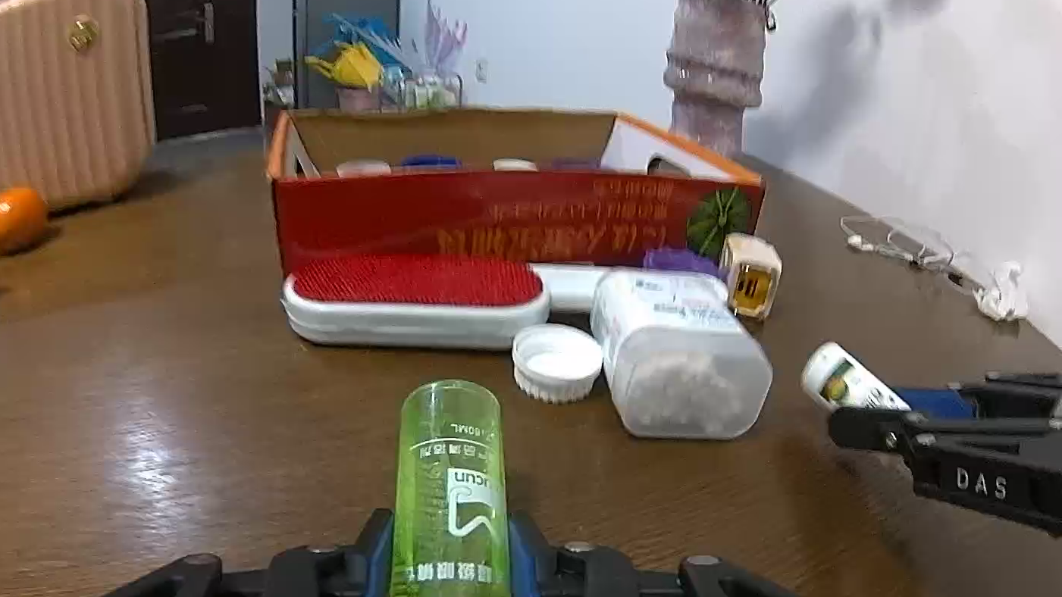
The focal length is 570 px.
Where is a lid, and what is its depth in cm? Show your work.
Location: (559, 361)
Opposite edges: (514, 364), (601, 364)
Apparent size = 601 - 514 = 87 px
True size ≈ 3.9 cm
Depth = focal length · true size / apparent size = 570 · 3.9 / 87 = 25.6 cm
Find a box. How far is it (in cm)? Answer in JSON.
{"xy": [617, 187], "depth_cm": 31.8}
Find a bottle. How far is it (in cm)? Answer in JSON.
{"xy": [836, 379], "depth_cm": 21.1}
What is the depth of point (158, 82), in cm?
368.9
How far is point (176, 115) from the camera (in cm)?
391.6
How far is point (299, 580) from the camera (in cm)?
8.6
